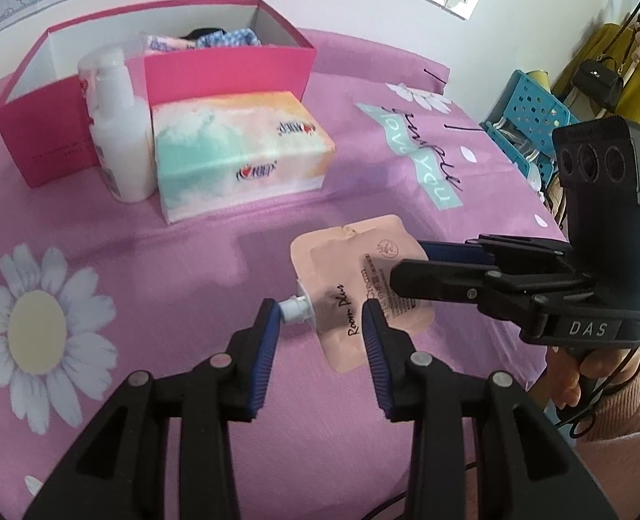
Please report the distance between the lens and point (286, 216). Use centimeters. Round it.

about 21 centimeters

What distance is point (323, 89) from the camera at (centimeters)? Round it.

about 32 centimeters

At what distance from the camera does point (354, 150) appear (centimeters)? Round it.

about 27 centimeters

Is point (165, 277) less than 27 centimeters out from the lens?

yes

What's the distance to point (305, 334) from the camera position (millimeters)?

about 172 millimeters

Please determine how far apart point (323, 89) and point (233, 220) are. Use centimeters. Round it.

about 24 centimeters

